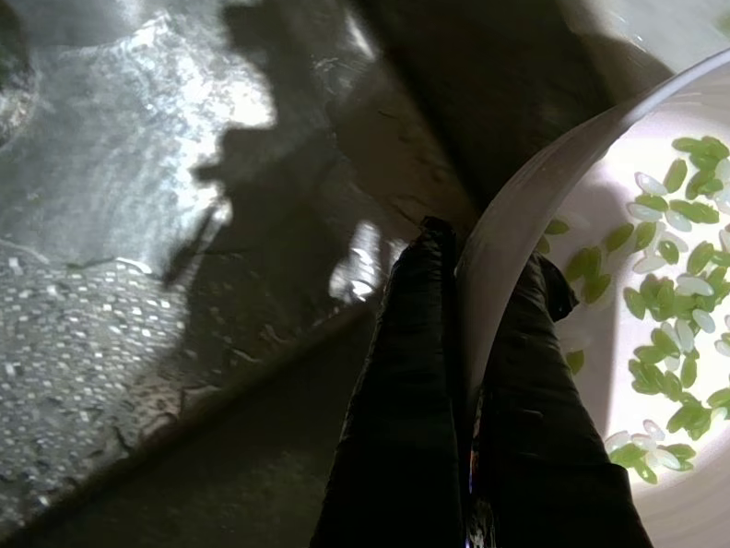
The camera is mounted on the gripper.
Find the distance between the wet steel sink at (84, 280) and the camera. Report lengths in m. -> 0.400
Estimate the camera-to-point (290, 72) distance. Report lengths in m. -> 0.388
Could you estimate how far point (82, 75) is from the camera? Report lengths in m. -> 0.380
